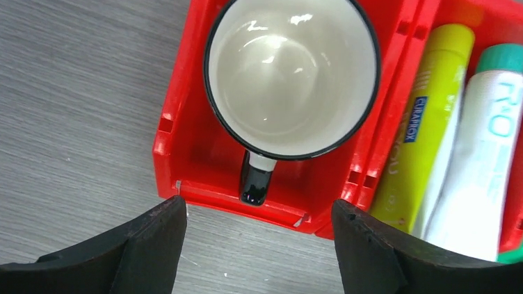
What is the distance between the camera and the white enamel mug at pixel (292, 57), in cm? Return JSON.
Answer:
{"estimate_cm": 15.5}
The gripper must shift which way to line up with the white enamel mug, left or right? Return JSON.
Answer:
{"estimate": "right"}
